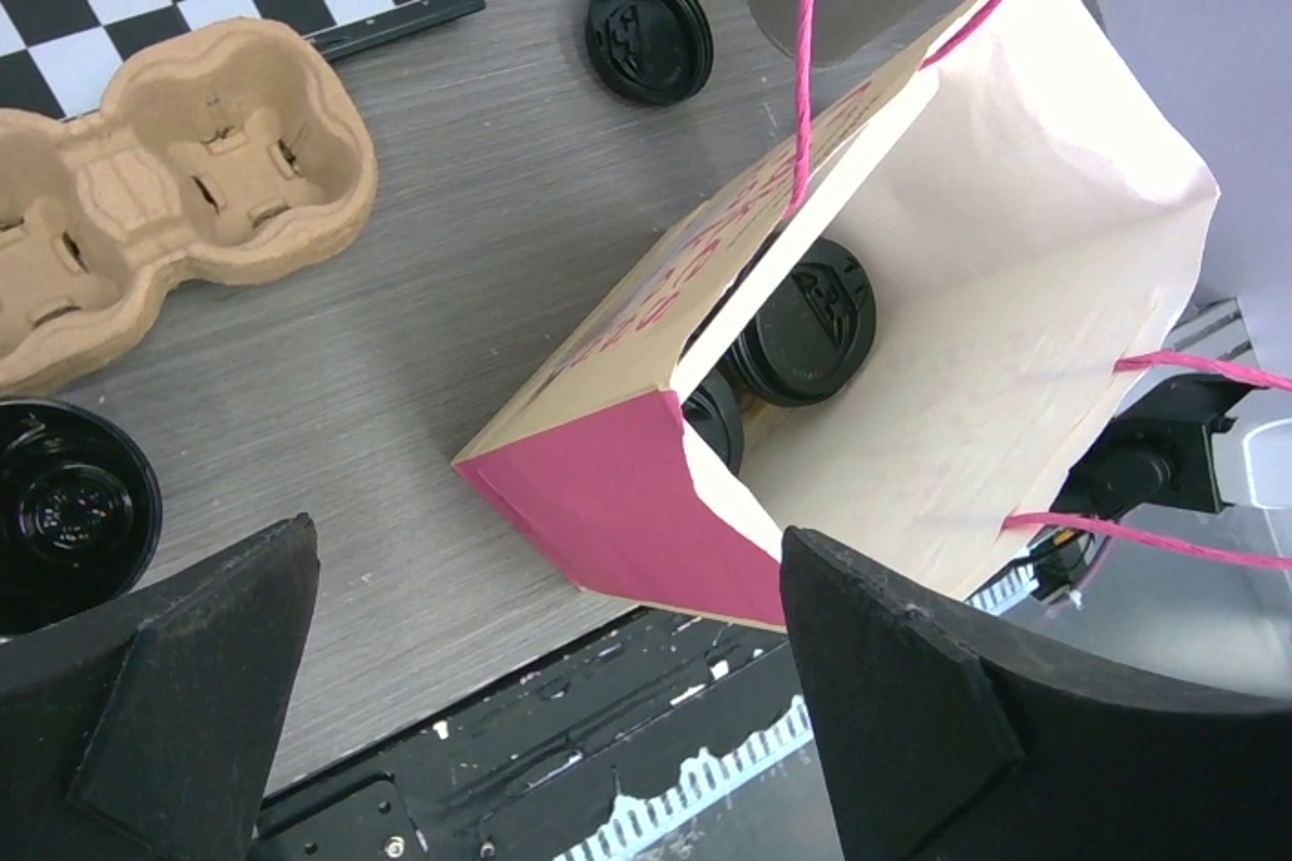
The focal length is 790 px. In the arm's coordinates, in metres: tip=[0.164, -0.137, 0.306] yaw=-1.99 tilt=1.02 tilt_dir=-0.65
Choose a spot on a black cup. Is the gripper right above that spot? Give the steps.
Black cup: pixel (20, 500)
Going straight down, the gripper lands at: (358, 530)
Gap right in the image ≈ -0.151 m
Gap up in the image ≈ 0.013 m
Image right, in the arm's axes = (cos(yaw), sin(yaw)) = (cos(-1.99), sin(-1.99)) = (-0.407, -0.913)
Image up, in the arm's axes = (-sin(yaw), cos(yaw)) = (0.913, -0.407)
Move = gap right × image right + gap up × image up = -0.151 × (-0.407, -0.913) + 0.013 × (0.913, -0.407) = (0.073, 0.133) m
Goal = tip + move = (0.164, -0.137) + (0.073, 0.133) = (0.237, -0.004) m
Length of the move = √(0.073² + 0.133²) = 0.152 m
Lined up (within 0.02 m)? 0.152 ≥ 0.02, so no
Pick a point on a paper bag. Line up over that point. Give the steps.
Paper bag: pixel (1013, 190)
Going straight down, the gripper lands at: (358, 530)
Gap right in the image ≈ 0.230 m
Gap up in the image ≈ 0.139 m
Image right, in the arm's axes = (cos(yaw), sin(yaw)) = (cos(-1.99), sin(-1.99)) = (-0.407, -0.913)
Image up, in the arm's axes = (-sin(yaw), cos(yaw)) = (0.913, -0.407)
Move = gap right × image right + gap up × image up = 0.230 × (-0.407, -0.913) + 0.139 × (0.913, -0.407) = (0.033, -0.267) m
Goal = tip + move = (0.164, -0.137) + (0.033, -0.267) = (0.197, -0.404) m
Length of the move = √(0.033² + (-0.267)²) = 0.269 m
Lined up already (within 0.02 m)? 0.269 ≥ 0.02, so no
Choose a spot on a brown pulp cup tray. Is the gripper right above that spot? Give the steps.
Brown pulp cup tray: pixel (20, 227)
Going straight down, the gripper lands at: (358, 530)
Gap right in the image ≈ -0.158 m
Gap up in the image ≈ 0.135 m
Image right, in the arm's axes = (cos(yaw), sin(yaw)) = (cos(-1.99), sin(-1.99)) = (-0.407, -0.913)
Image up, in the arm's axes = (-sin(yaw), cos(yaw)) = (0.913, -0.407)
Move = gap right × image right + gap up × image up = -0.158 × (-0.407, -0.913) + 0.135 × (0.913, -0.407) = (0.188, 0.089) m
Goal = tip + move = (0.164, -0.137) + (0.188, 0.089) = (0.352, -0.048) m
Length of the move = √(0.188² + 0.089²) = 0.208 m
Lined up (within 0.02 m)? 0.208 ≥ 0.02, so no
